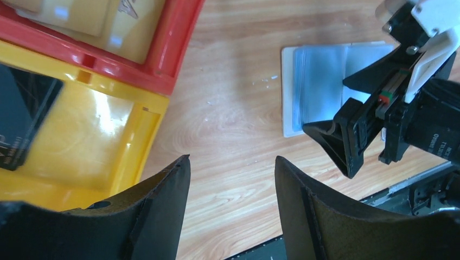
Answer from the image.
Q1. fingertips to the black card under 14 centimeters? Reply YES or NO.
A1. NO

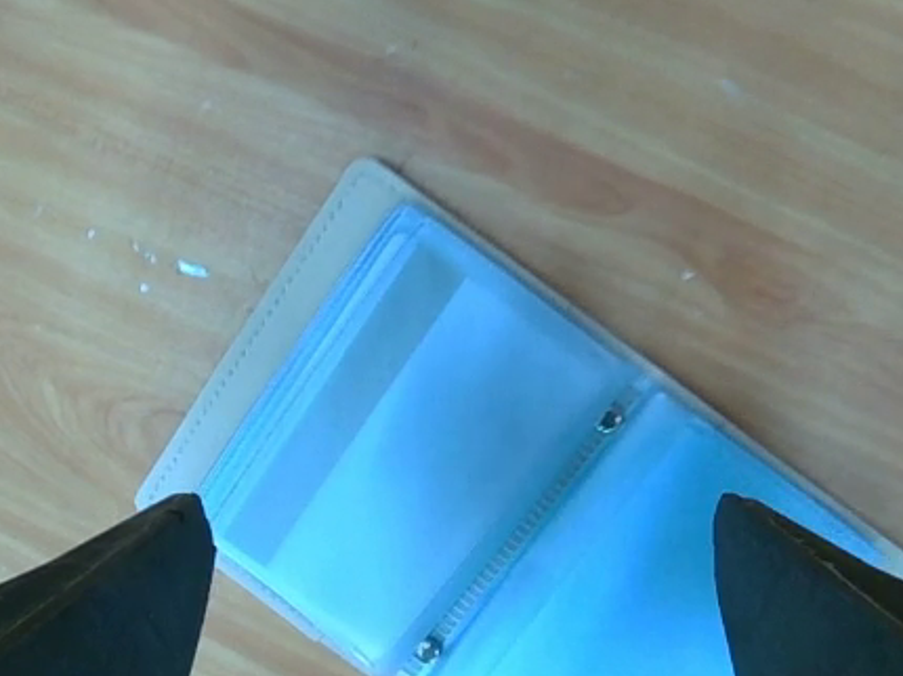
Q2. fingertips to the card holder at column 460, row 473 under 3 centimeters? Reply YES or NO.
A2. NO

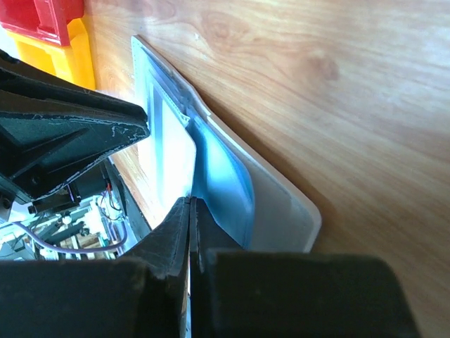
Q3. fingertips to the red bin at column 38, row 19 under 50 centimeters? Reply YES or NO.
A3. YES

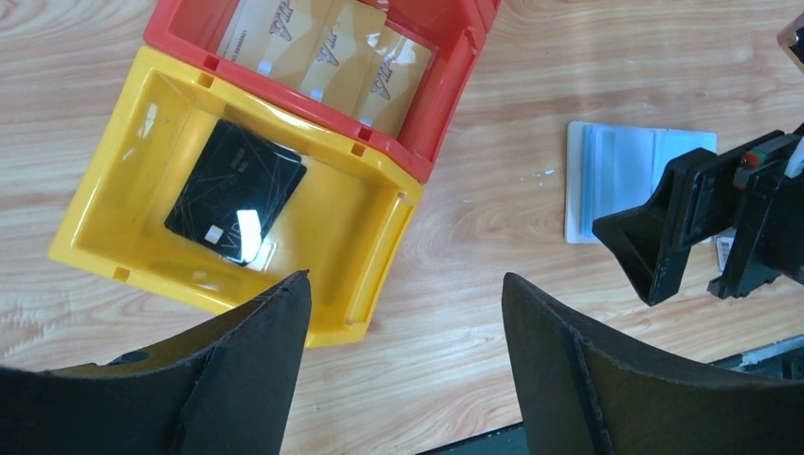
Q4. fingertips to the red bin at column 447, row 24 under 13 centimeters? Reply YES or NO.
A4. NO

